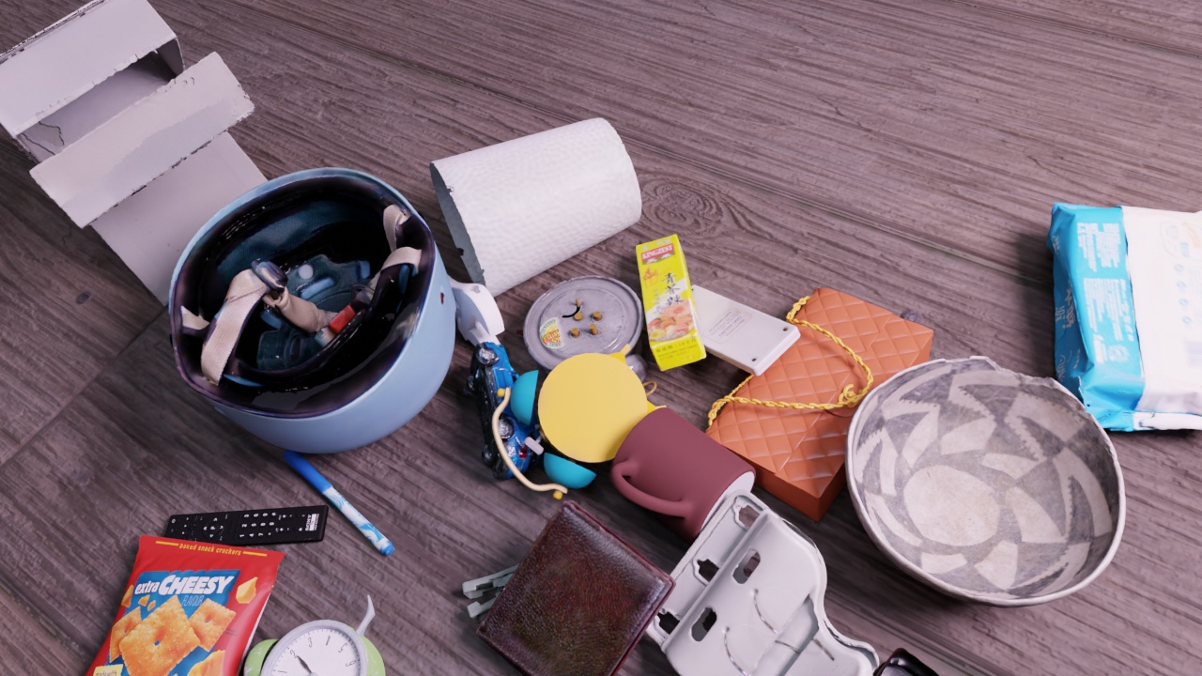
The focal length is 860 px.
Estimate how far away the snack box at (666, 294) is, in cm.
74.1
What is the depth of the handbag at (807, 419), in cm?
68.1
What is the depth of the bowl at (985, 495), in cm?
60.3
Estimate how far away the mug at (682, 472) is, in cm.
63.3
